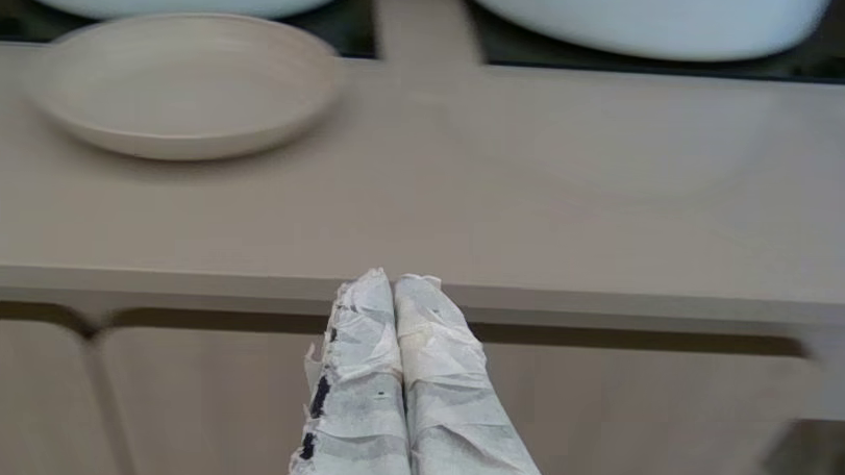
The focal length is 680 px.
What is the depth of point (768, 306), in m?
0.350
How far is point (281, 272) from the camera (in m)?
0.343
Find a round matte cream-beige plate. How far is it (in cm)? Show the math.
Position in the image: (189, 86)
Edges: (28, 86), (341, 86)
Apparent span = 341 - 28 = 313 px
Actual span ≈ 19.8 cm
Distance from the camera = focal length * actual span / apparent span = 680 * 19.8 / 313 = 43.0 cm
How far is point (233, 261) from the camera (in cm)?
34.8
